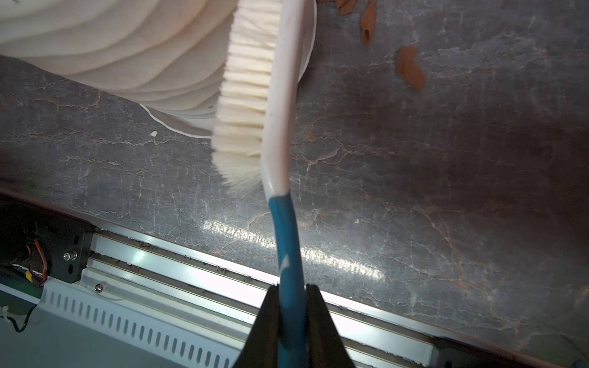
Between the white brush located at x=245, y=95 and pixel x=467, y=350, the one more in the foreground is the white brush located at x=245, y=95.
Pixel x=163, y=92 is at a depth of 138 millimetres.
The white brush located at x=245, y=95 lies at a distance from pixel x=372, y=76 of about 175 millimetres.
In this photo, of pixel x=375, y=84 and pixel x=234, y=97, the one closer to the camera is pixel x=234, y=97.
Pixel x=46, y=113 appears at a camera distance of 267 millimetres.
From pixel x=467, y=350 to pixel x=46, y=113 it is 561 millimetres.
